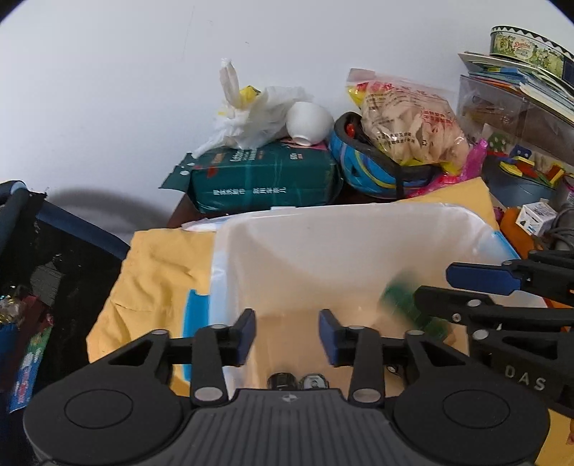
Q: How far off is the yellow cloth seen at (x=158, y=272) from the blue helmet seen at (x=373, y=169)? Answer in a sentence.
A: The straight-line distance between the blue helmet seen at (x=373, y=169) and the yellow cloth seen at (x=158, y=272) is 14.5 in.
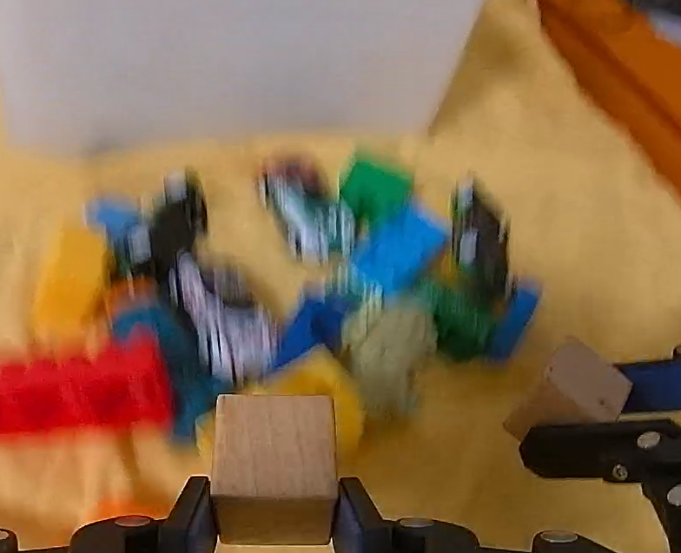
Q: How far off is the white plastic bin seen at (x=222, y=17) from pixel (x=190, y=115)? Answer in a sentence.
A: The straight-line distance between pixel (x=190, y=115) and the white plastic bin seen at (x=222, y=17) is 2.1 in.
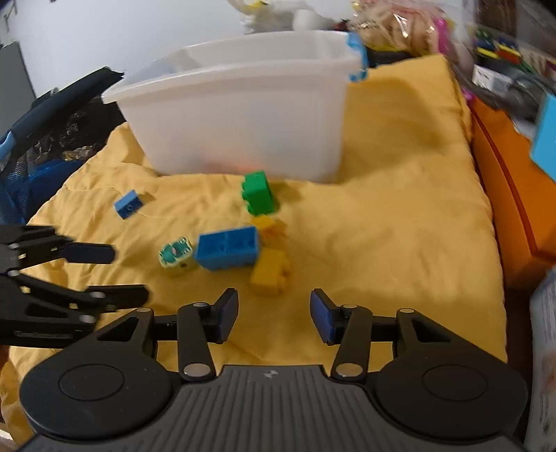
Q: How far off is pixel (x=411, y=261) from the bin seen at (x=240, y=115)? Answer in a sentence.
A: The straight-line distance between the bin seen at (x=240, y=115) and pixel (x=411, y=261) is 7.1 in.
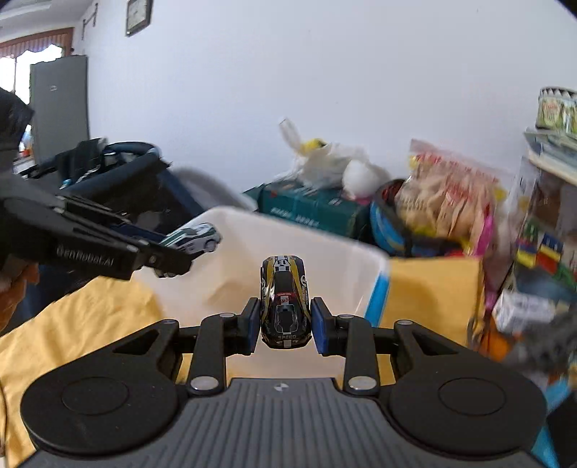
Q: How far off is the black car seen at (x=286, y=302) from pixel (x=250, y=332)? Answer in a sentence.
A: The straight-line distance between pixel (x=250, y=332) and the black car seen at (x=286, y=302) is 1.3 in.
